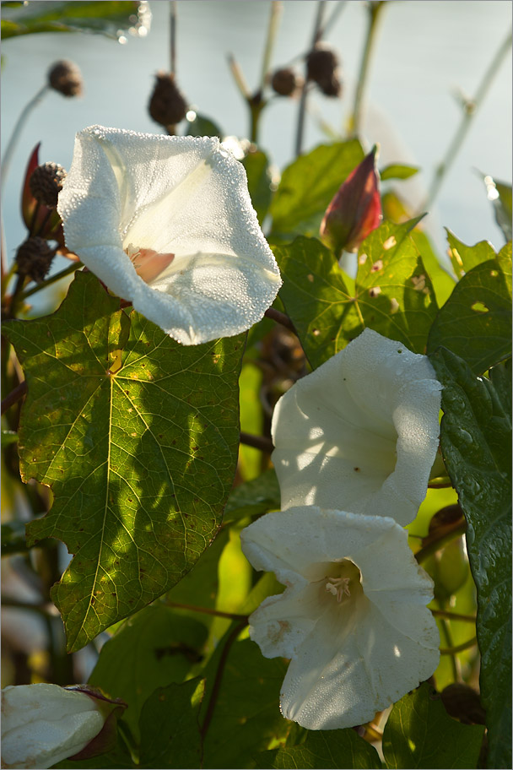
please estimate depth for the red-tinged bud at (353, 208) approximately 10.9 inches
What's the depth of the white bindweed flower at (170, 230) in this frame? approximately 9.3 inches
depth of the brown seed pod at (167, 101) approximately 12.3 inches
